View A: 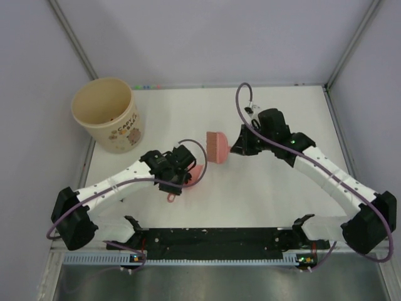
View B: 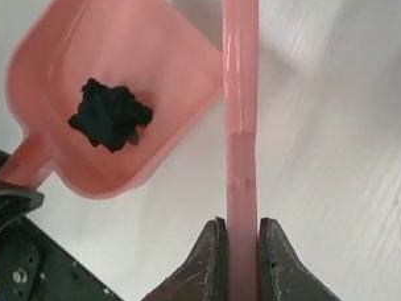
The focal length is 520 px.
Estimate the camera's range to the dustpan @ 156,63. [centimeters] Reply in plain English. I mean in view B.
Relative to the camera, the dustpan @ 156,63 sits at a depth of 33.2 centimeters.
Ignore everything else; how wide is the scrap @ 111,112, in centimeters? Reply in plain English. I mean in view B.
The scrap @ 111,112 is roughly 4.3 centimeters across.
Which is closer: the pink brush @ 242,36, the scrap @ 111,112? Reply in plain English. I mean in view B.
Of the pink brush @ 242,36 and the scrap @ 111,112, nearest the camera position is the pink brush.
